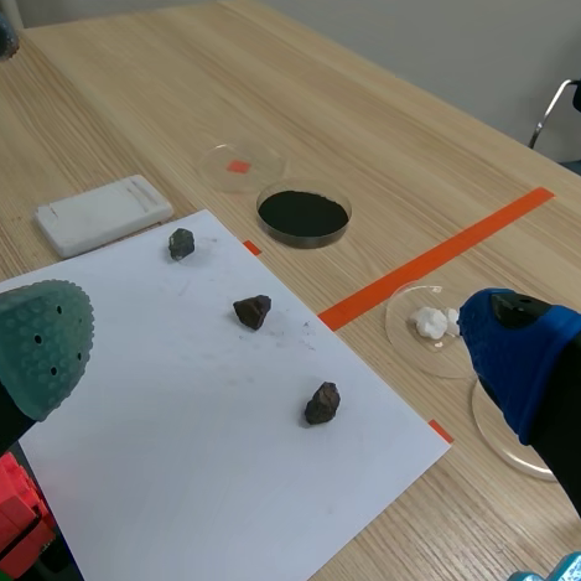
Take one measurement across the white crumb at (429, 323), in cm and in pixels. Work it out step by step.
Physical size ≈ 2.6 cm
Edge pixels: (414, 323), (447, 323)
Size in pixels = 447 − 414 = 33 px
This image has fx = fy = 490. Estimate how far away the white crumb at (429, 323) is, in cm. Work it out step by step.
Depth = focal length × physical size ÷ size in pixels = 490 × 2.6 ÷ 33 = 38.6 cm
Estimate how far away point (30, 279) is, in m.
0.374
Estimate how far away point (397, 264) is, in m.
0.432
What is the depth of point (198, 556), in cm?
26.1
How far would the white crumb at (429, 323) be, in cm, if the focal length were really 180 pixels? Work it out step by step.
Depth = focal length × physical size ÷ size in pixels = 180 × 2.6 ÷ 33 = 14.2 cm
